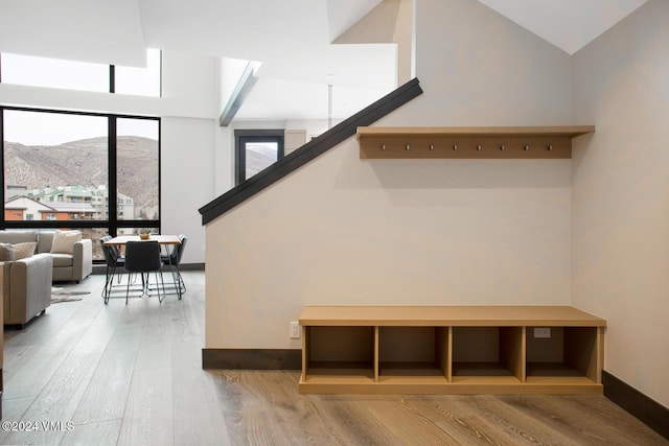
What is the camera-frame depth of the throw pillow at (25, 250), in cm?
477.0
